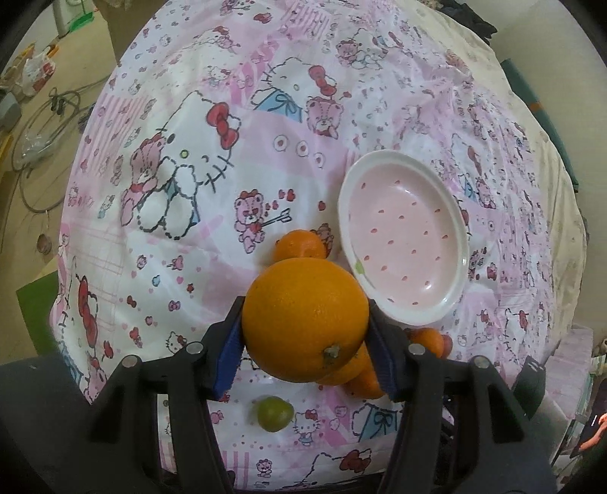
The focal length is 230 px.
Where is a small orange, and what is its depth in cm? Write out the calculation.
Location: (299, 245)
Endpoints: (274, 247), (324, 243)
Size in the image = sqrt((324 - 274)**2 + (247 - 243)**2) = 50 px
Real size ~ 4.1 cm
Depth = focal length * real size / size in the image = 230 * 4.1 / 50 = 18.9 cm
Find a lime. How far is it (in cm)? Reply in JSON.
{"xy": [274, 413], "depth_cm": 14.9}
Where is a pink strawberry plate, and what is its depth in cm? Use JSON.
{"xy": [404, 239], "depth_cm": 26.1}
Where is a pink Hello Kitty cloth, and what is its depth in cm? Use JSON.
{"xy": [189, 189], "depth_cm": 16.6}
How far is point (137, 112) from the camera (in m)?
0.174
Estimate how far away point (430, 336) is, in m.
0.209
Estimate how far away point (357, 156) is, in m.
0.258
